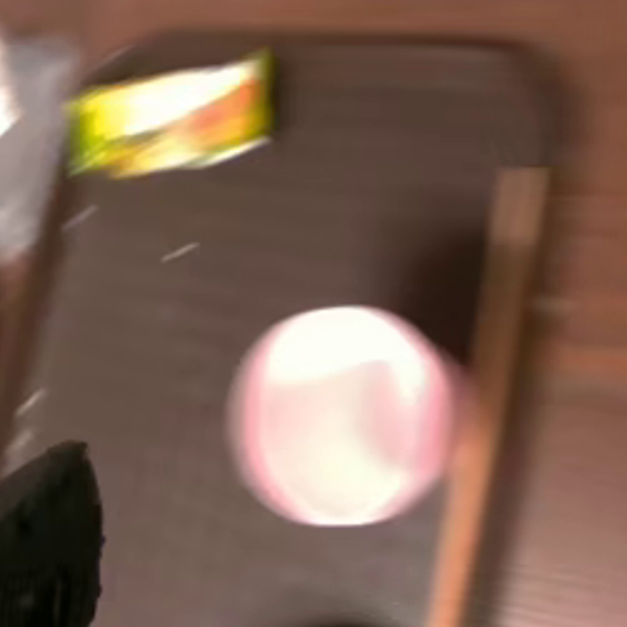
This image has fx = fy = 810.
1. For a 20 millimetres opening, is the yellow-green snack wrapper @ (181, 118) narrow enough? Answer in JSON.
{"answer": false}
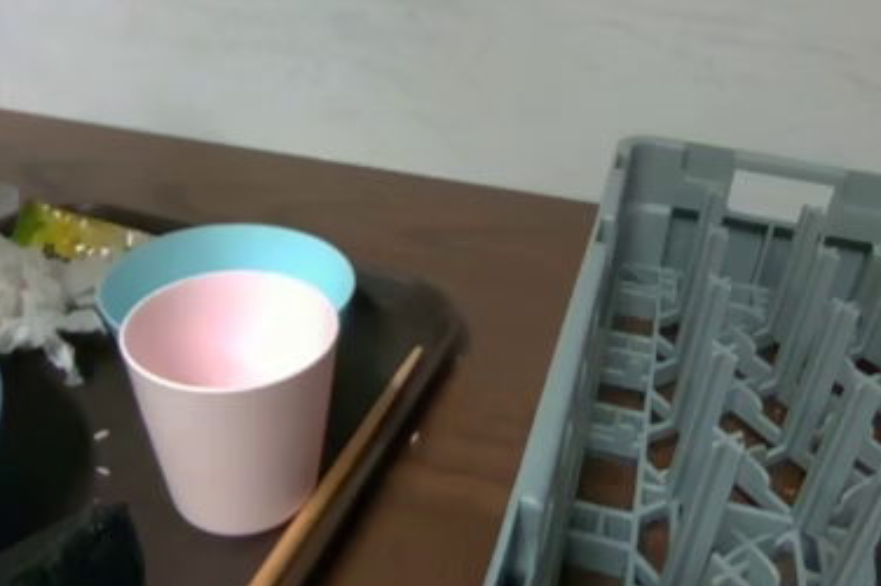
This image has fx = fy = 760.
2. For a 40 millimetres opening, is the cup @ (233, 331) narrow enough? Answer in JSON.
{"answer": false}
